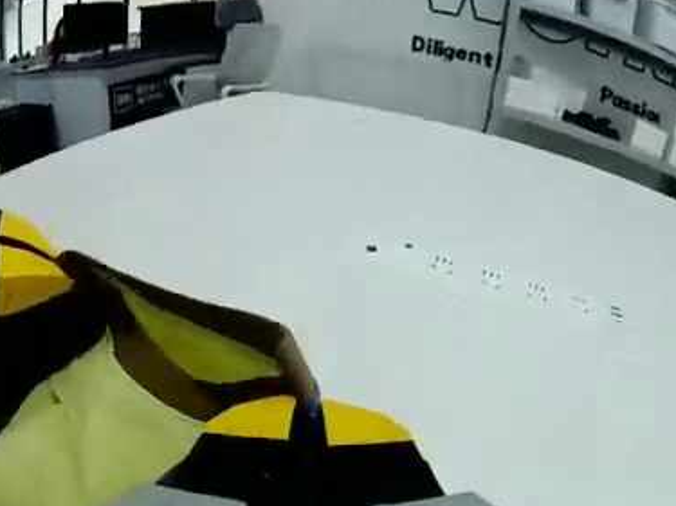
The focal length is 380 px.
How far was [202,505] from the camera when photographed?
0.176ft

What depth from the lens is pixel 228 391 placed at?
0.15 metres

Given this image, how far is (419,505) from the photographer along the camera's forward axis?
0.194ft

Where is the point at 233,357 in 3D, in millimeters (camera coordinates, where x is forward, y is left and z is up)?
(141, 40, -41)

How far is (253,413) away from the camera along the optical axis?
0.310 feet

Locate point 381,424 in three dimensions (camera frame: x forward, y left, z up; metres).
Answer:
(0.093, -0.012, -0.045)

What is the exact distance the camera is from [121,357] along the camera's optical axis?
0.562 ft

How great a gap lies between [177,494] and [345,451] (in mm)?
40

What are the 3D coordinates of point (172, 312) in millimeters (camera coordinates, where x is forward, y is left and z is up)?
(152, 71, -27)

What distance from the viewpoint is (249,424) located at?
0.09 meters

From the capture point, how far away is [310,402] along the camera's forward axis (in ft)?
0.34

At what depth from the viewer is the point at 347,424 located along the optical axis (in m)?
0.09

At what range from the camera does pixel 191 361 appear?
0.15m
